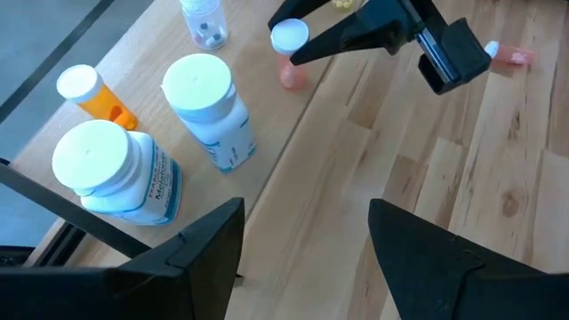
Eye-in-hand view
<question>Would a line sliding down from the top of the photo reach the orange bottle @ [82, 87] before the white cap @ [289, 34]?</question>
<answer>no</answer>
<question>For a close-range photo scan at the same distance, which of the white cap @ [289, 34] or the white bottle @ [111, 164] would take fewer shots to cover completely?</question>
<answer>the white cap</answer>
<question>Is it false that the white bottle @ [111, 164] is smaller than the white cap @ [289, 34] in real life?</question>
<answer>yes</answer>
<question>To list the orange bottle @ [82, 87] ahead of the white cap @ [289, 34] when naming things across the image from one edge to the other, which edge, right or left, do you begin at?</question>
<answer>left</answer>
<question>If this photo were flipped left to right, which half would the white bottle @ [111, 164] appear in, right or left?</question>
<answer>right</answer>
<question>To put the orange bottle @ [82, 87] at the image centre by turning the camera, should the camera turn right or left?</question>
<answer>left</answer>
